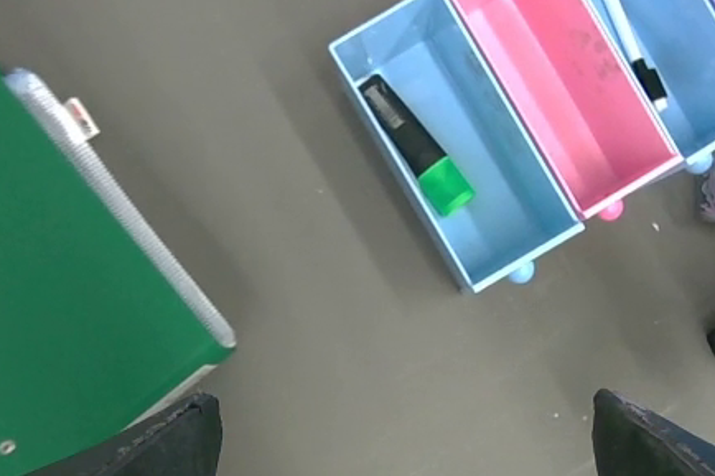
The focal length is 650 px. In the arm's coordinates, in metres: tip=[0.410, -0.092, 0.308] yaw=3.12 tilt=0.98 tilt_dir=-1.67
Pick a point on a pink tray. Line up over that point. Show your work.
Pink tray: at (582, 106)
Where the gripper would land: (355, 400)
Offset right in the picture ≈ 0.159 m
Offset up in the picture ≈ 0.207 m
Picture right, in the arm's axes = (cos(yaw), sin(yaw)) = (cos(3.12), sin(3.12)) = (-1.000, 0.022)
Picture up, in the arm's axes = (-sin(yaw), cos(yaw)) = (-0.022, -1.000)
Move = offset right × picture right + offset up × picture up = 0.159 × (-1.000, 0.022) + 0.207 × (-0.022, -1.000) = (-0.164, -0.204) m
New position = tip + move = (0.410, -0.092) + (-0.164, -0.204) = (0.246, -0.296) m
Length of the move = √((-0.164)² + (-0.204)²) = 0.262 m
Lined up to begin with (within 0.02 m)? 0.262 ≥ 0.02, so no
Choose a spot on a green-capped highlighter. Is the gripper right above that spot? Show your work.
Green-capped highlighter: at (447, 191)
Where the gripper would land: (355, 400)
Offset right in the picture ≈ 0.058 m
Offset up in the picture ≈ 0.137 m
Picture right, in the arm's axes = (cos(yaw), sin(yaw)) = (cos(3.12), sin(3.12)) = (-1.000, 0.022)
Picture up, in the arm's axes = (-sin(yaw), cos(yaw)) = (-0.022, -1.000)
Move = offset right × picture right + offset up × picture up = 0.058 × (-1.000, 0.022) + 0.137 × (-0.022, -1.000) = (-0.061, -0.136) m
New position = tip + move = (0.410, -0.092) + (-0.061, -0.136) = (0.349, -0.228) m
Length of the move = √((-0.061)² + (-0.136)²) = 0.149 m
Lined up (within 0.02 m)? 0.149 ≥ 0.02, so no
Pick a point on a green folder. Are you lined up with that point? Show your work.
Green folder: at (25, 331)
Where the gripper would land: (355, 400)
Offset right in the picture ≈ -0.178 m
Offset up in the picture ≈ 0.036 m
Picture right, in the arm's axes = (cos(yaw), sin(yaw)) = (cos(3.12), sin(3.12)) = (-1.000, 0.022)
Picture up, in the arm's axes = (-sin(yaw), cos(yaw)) = (-0.022, -1.000)
Move = offset right × picture right + offset up × picture up = -0.178 × (-1.000, 0.022) + 0.036 × (-0.022, -1.000) = (0.177, -0.040) m
New position = tip + move = (0.410, -0.092) + (0.177, -0.040) = (0.587, -0.132) m
Length of the move = √(0.177² + (-0.040)²) = 0.181 m
Lined up (within 0.02 m)? 0.181 ≥ 0.02, so no
